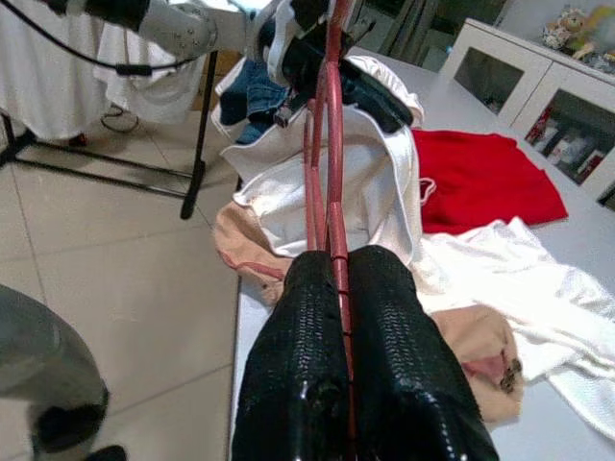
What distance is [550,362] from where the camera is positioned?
0.349 m

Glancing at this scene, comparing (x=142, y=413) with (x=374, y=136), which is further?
(x=142, y=413)

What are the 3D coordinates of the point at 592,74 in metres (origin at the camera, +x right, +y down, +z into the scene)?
(0.882, -0.469, 1.197)

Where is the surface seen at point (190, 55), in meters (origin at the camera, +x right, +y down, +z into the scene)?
(-0.101, -0.148, 0.335)

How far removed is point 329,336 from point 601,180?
1487mm

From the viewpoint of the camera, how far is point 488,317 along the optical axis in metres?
0.327

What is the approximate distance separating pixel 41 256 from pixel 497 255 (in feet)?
4.118

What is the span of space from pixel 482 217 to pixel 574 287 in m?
0.143

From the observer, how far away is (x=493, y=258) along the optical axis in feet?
1.534

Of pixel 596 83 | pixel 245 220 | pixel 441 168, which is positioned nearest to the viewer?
pixel 245 220

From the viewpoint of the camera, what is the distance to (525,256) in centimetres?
48.8

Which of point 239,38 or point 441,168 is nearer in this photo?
point 239,38

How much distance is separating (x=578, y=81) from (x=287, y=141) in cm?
130.7

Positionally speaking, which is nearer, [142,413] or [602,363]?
[602,363]

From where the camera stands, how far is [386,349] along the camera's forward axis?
0.061 metres

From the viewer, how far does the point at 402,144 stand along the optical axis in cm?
29.0

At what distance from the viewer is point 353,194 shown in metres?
0.334

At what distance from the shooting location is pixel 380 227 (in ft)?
1.070

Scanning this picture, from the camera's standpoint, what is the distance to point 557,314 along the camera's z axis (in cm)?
38.3

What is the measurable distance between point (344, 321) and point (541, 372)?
347mm

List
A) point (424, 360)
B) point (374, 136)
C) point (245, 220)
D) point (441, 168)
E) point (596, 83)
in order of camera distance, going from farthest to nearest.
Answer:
point (596, 83)
point (441, 168)
point (245, 220)
point (374, 136)
point (424, 360)

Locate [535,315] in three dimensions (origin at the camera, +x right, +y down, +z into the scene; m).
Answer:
(0.224, 0.088, 0.378)

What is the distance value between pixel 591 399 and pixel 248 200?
0.345 m
